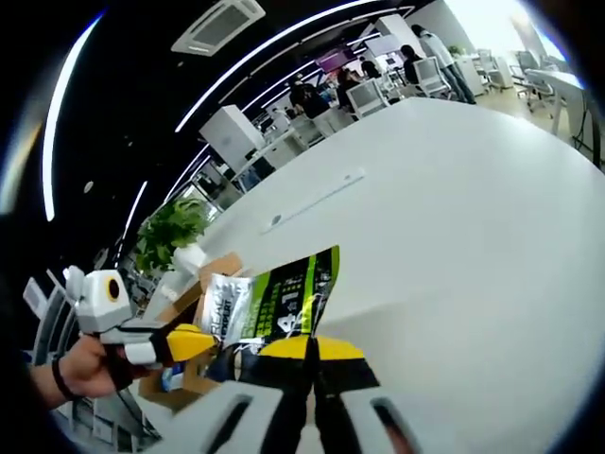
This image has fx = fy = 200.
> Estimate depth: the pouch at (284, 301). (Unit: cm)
around 14.8 centimeters
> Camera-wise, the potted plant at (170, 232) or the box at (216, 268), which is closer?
the box
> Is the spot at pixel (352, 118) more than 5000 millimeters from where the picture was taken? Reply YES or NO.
NO
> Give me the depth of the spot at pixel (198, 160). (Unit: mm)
around 5012 millimeters
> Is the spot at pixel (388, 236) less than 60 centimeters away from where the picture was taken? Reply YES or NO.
YES
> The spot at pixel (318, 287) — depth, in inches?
around 5.5 inches
